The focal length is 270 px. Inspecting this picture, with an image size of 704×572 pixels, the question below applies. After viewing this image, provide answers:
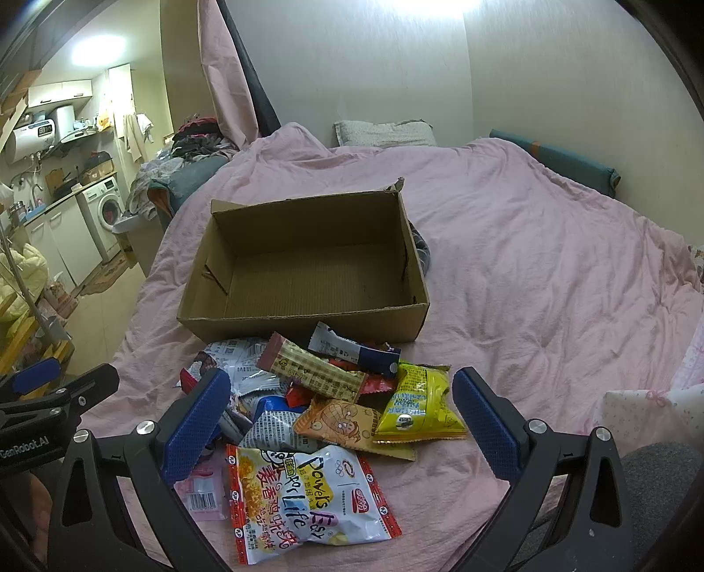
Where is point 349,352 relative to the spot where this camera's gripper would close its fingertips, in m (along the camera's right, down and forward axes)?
(0.006, 0.018, 0.114)

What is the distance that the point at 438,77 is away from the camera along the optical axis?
130.1 centimetres

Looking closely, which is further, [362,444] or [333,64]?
[333,64]

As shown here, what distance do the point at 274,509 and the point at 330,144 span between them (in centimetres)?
180.8

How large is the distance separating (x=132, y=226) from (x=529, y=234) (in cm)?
123.3

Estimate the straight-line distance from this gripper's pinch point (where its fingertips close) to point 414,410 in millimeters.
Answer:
107

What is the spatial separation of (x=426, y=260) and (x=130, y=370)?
48.8cm

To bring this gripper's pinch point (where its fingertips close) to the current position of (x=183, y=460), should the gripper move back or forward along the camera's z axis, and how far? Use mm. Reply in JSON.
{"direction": "back", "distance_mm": 68}

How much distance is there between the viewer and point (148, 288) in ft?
1.47

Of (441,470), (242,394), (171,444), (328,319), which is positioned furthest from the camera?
(328,319)

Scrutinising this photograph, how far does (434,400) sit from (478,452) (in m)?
0.07

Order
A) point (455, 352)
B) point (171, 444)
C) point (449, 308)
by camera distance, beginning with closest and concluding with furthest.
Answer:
point (171, 444) < point (455, 352) < point (449, 308)

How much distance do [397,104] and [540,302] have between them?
166.6 centimetres

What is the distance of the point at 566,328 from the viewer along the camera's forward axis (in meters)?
0.27

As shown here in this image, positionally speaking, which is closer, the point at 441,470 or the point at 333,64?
the point at 441,470

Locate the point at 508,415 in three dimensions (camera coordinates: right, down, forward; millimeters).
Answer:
(53, 39, 67)

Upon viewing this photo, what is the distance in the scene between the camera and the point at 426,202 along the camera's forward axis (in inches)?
25.78

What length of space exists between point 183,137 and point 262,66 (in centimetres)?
86.1

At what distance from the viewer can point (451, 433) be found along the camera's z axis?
0.20 meters

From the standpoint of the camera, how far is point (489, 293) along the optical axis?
36.5 centimetres

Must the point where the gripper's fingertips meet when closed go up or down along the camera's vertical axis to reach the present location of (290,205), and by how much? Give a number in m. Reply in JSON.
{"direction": "up", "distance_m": 0.158}

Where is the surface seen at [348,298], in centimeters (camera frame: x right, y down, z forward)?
(1.1, 0.8, 37.9)

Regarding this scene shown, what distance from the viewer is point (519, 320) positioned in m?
0.31

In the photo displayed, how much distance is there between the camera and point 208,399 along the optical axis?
3.37 inches

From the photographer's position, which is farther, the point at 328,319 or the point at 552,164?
the point at 552,164

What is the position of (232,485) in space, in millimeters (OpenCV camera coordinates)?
(-89, 158, 169)

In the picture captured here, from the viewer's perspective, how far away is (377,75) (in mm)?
1314
